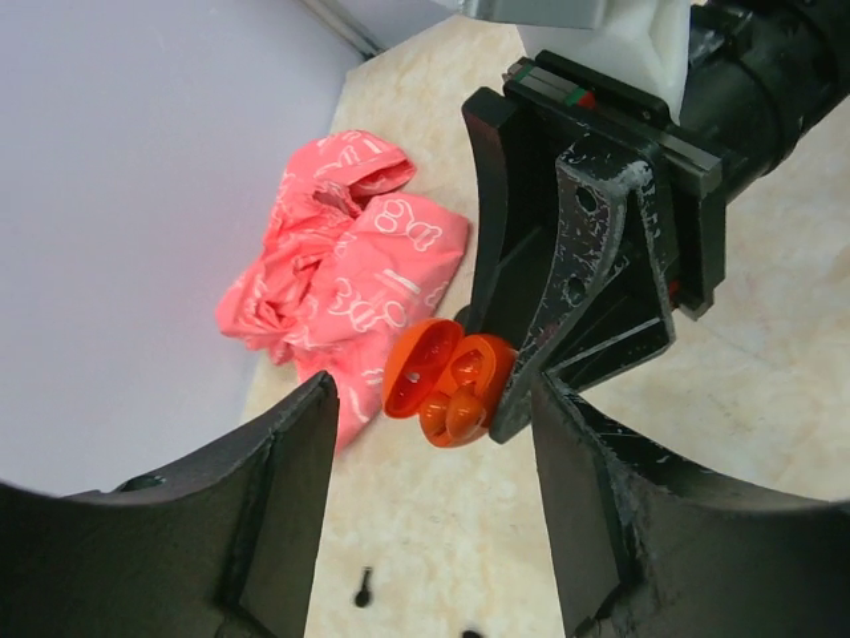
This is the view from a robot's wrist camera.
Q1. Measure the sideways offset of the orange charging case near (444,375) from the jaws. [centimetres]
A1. 0.4 cm to the right.

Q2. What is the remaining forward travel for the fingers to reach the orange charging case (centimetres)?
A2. Around 3.2 cm.

